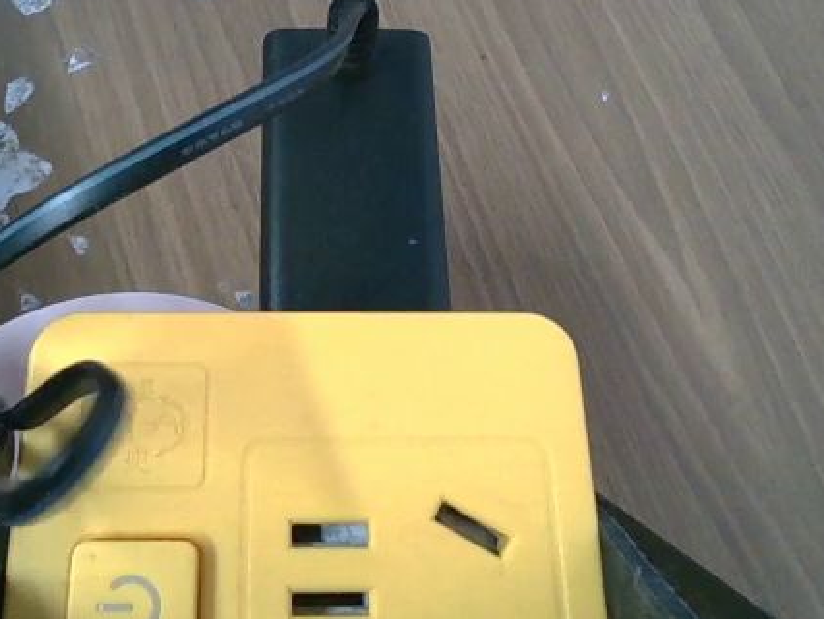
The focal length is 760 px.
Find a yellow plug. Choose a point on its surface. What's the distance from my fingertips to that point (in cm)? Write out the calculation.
Where the fingertips would meet: at (304, 541), depth ≈ 9.6 cm
Yellow plug: at (333, 530), depth ≈ 7.5 cm
Ahead = object depth - fingertip depth = 7.5 - 9.6 = -2.1 cm
Right of the fingertips ≈ 0.3 cm
Down from the fingertips ≈ -0.8 cm
Straight-line distance = sqrt(ahead^2 + right^2 + down^2) = sqrt((-2.1)^2 + 0.3^2 + (-0.8)^2) = 2.3 cm
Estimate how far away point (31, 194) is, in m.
0.19
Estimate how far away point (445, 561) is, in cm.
7.3
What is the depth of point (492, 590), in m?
0.07
